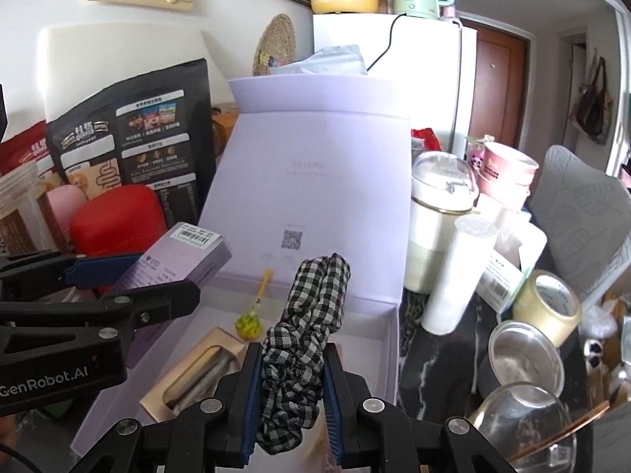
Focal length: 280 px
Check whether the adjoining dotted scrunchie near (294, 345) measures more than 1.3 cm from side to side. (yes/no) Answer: Yes.
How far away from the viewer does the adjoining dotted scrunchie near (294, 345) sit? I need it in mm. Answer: 106
